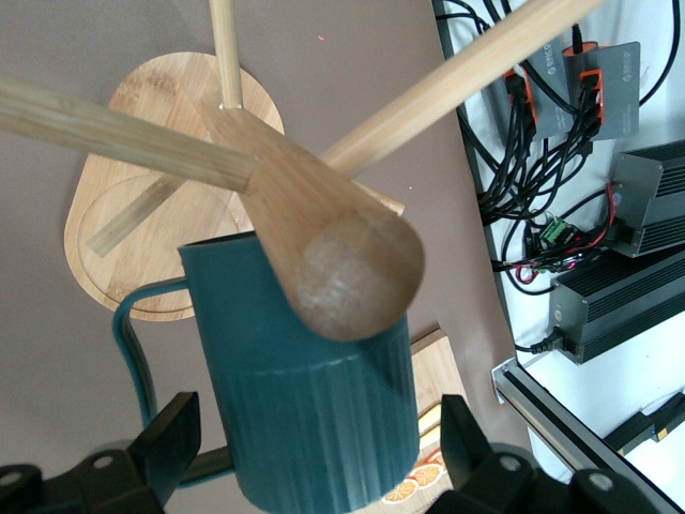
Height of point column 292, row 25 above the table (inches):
0.0
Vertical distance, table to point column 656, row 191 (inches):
2.2
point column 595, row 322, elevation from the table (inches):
2.2
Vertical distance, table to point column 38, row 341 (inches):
0.0
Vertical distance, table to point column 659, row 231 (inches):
2.3
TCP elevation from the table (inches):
9.1
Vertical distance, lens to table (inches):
13.6
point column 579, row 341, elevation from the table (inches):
2.0
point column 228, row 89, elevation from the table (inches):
5.2
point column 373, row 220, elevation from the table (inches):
11.4
